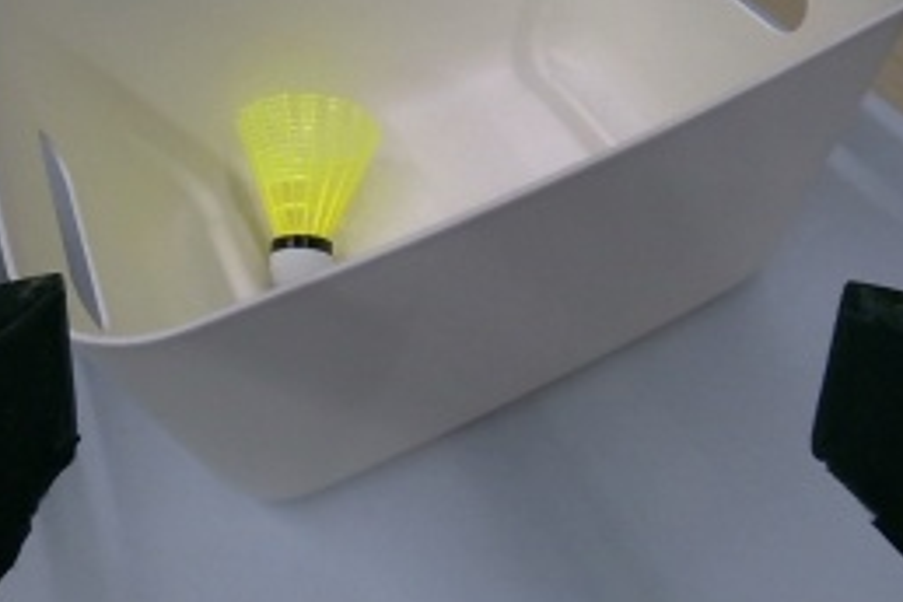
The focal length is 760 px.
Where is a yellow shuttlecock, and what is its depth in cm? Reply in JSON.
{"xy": [306, 183], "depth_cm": 32.8}
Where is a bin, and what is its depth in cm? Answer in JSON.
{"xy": [537, 264], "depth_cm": 20.2}
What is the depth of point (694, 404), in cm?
28.6
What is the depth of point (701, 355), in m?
0.297
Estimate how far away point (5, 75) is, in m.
0.246
